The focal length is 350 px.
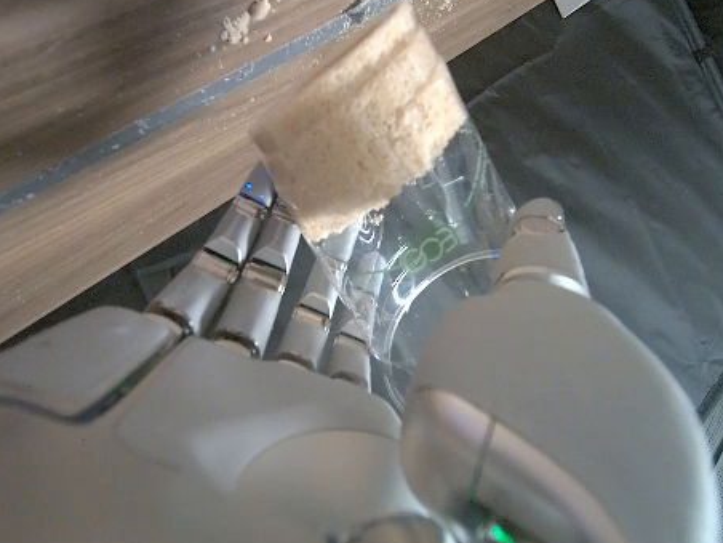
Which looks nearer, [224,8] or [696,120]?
[224,8]

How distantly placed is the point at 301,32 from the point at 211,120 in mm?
78

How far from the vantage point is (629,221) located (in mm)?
794

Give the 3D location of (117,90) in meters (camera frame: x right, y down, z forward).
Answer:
(-0.107, -0.073, 0.148)

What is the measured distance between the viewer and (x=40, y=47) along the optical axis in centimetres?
10.8

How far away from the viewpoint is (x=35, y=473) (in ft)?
0.149

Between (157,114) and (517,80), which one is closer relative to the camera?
(157,114)

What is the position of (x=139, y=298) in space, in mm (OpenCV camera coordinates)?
(-277, 31, 421)

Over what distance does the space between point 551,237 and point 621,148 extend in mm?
894

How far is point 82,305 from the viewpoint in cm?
39.4

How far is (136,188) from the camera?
24.4cm

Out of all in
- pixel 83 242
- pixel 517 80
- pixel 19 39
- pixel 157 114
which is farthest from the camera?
pixel 517 80

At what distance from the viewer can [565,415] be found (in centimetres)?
5.4

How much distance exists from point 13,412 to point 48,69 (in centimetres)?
12.2

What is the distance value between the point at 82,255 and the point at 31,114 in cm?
20.4

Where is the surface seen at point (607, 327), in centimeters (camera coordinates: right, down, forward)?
(4.2, 0.9, 6.5)

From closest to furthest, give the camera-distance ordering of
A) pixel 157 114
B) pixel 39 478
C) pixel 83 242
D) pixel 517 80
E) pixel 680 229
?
pixel 39 478
pixel 157 114
pixel 83 242
pixel 517 80
pixel 680 229

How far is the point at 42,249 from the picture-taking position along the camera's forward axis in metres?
0.228

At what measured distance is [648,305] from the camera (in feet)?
2.628

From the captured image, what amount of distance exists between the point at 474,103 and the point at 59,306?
685 mm

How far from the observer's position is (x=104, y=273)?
37.9cm

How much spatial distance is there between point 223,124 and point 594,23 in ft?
3.020

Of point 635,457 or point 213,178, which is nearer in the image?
point 635,457
